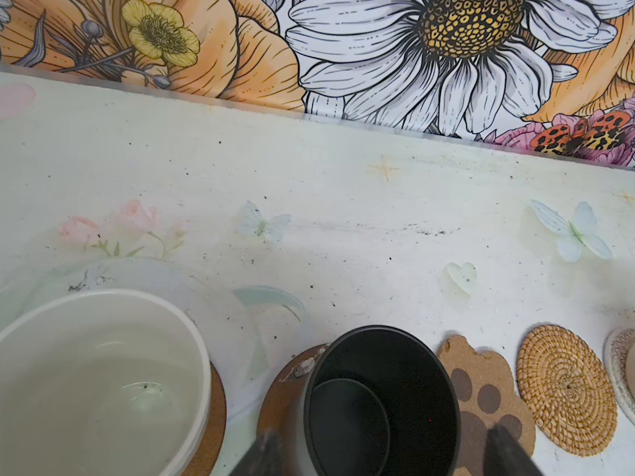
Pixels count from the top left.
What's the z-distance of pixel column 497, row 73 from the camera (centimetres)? ~40.4 centimeters
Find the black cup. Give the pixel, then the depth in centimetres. column 386, row 424, 26.7 centimeters
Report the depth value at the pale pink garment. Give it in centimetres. no pale pink garment in this image
